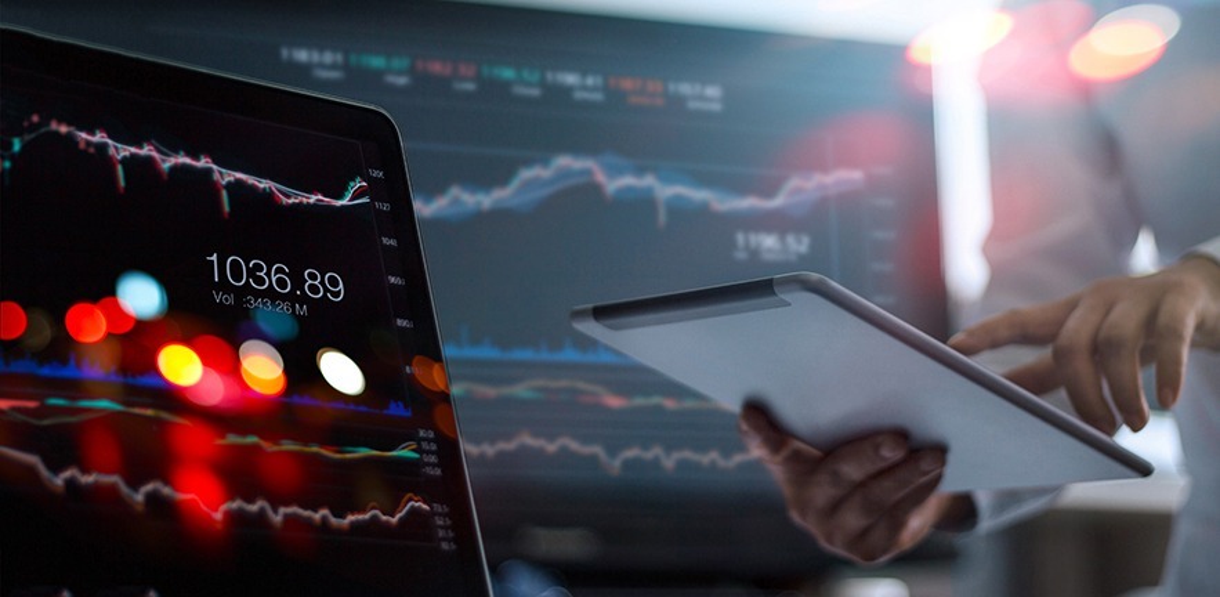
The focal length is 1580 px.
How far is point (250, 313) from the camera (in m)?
0.638
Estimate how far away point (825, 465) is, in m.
0.833
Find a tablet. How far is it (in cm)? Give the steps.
Location: (854, 380)
Opposite edges: (576, 310), (1148, 471)
Apparent size = sqrt((1148 - 576)^2 + (471 - 310)^2) = 594 px
Physical size: about 27.0 cm
Distance = focal length * physical size / apparent size = 1580 * 27.0 / 594 = 71.8 cm
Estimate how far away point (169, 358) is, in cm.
62.0
